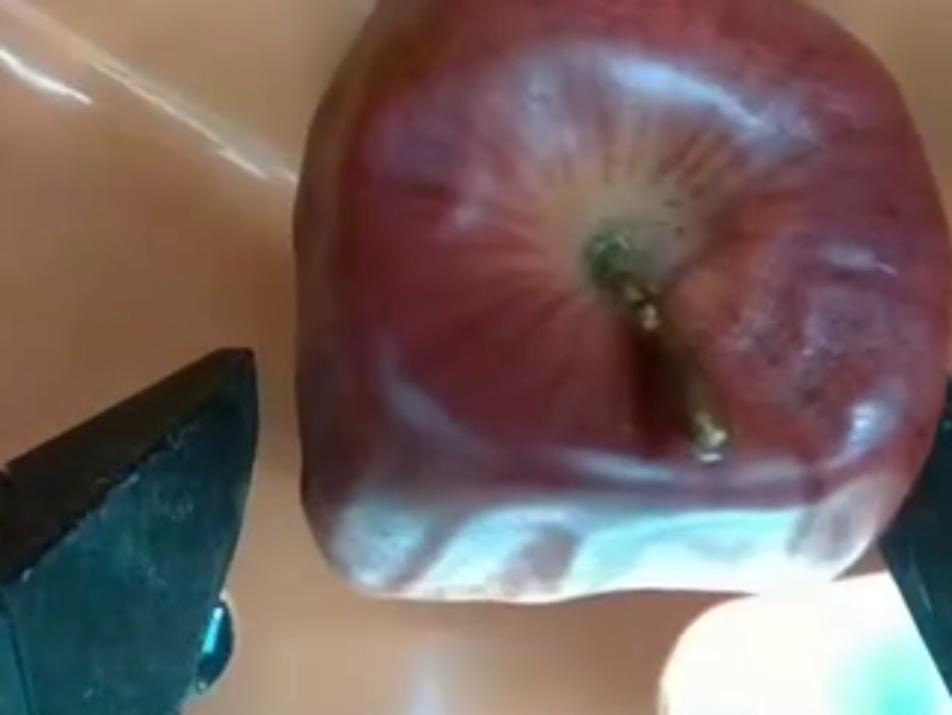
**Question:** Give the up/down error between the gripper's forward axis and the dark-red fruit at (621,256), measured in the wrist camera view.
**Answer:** Target offset 2.7cm up.

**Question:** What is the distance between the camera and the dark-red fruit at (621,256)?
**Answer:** The dark-red fruit at (621,256) sits about 7.8cm away.

